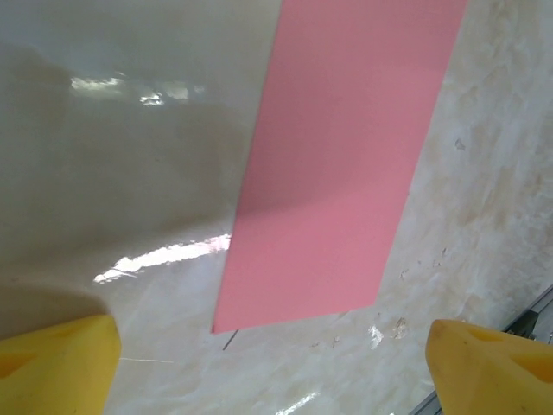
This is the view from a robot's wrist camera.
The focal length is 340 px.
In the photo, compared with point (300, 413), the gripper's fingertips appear higher.
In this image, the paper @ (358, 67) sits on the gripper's right.
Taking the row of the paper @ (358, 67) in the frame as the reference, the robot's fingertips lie below it.
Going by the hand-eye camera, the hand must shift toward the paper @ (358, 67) up.
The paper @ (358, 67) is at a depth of 12.3 centimeters.
